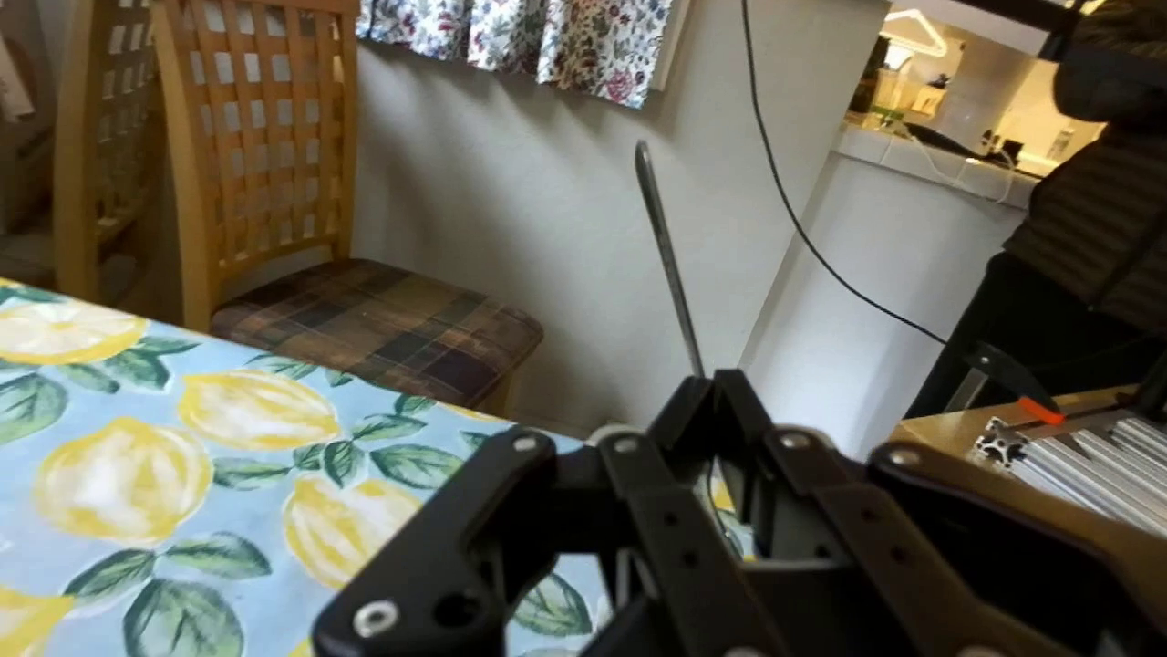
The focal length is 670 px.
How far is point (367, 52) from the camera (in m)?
1.24
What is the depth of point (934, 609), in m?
0.08
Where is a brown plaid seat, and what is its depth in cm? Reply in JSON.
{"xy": [384, 328], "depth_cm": 108.4}
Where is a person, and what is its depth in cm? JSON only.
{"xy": [1066, 250], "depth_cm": 101.8}
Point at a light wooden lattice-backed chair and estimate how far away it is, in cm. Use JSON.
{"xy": [344, 164], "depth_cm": 120.3}
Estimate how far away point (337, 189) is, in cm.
122.9
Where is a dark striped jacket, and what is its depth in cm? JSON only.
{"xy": [1109, 197], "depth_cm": 97.4}
